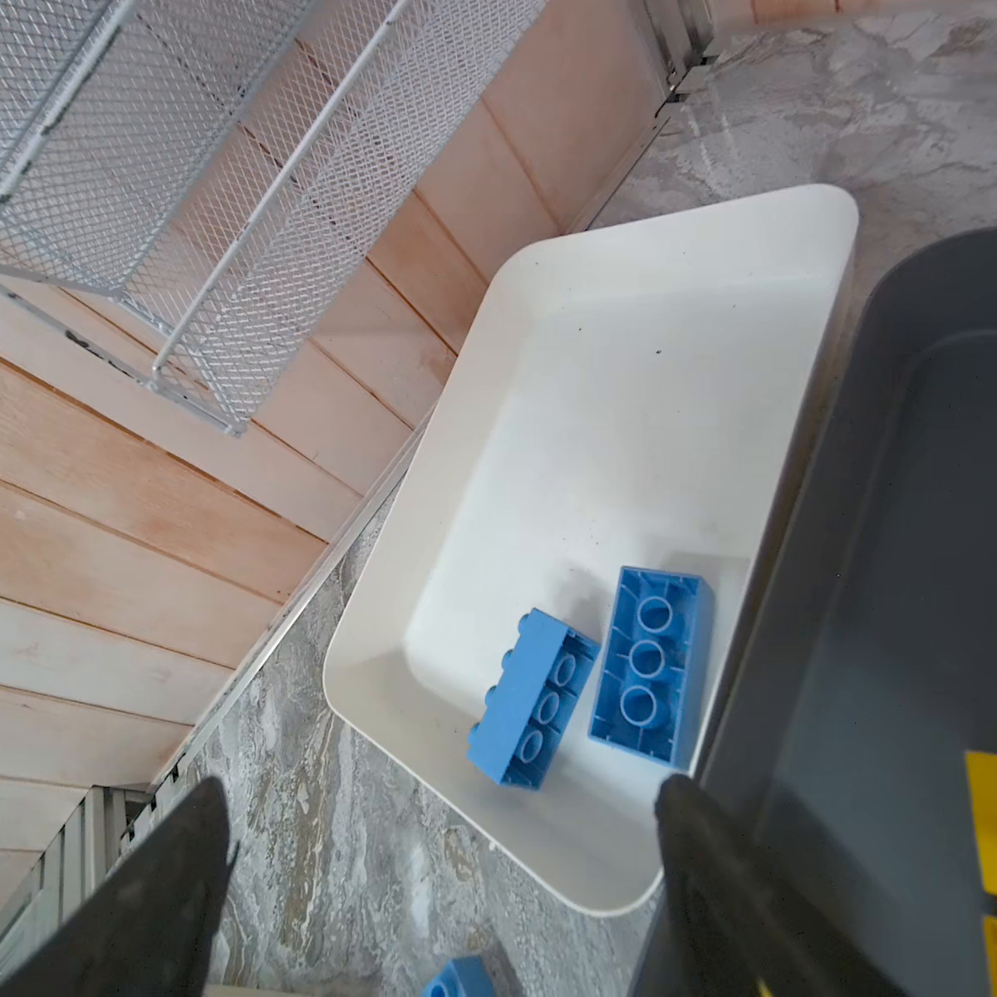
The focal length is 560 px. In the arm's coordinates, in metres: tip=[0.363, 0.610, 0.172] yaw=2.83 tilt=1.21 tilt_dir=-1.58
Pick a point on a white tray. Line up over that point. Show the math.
White tray: at (588, 414)
Going straight down, the gripper lands at: (706, 860)
Offset right in the picture ≈ -0.005 m
Offset up in the picture ≈ 0.193 m
Picture right, in the arm's axes = (cos(yaw), sin(yaw)) = (cos(2.83), sin(2.83)) = (-0.952, 0.307)
Picture up, in the arm's axes = (-sin(yaw), cos(yaw)) = (-0.307, -0.952)
Move = offset right · picture right + offset up · picture up = -0.005 · (-0.952, 0.307) + 0.193 · (-0.307, -0.952) = (-0.054, -0.185) m
Target = tip + move = (0.363, 0.610) + (-0.054, -0.185) = (0.309, 0.425) m
Length of the move = √((-0.054)² + (-0.185)²) = 0.193 m
Lined up before the move (within 0.02 m)? 0.193 ≥ 0.02, so no
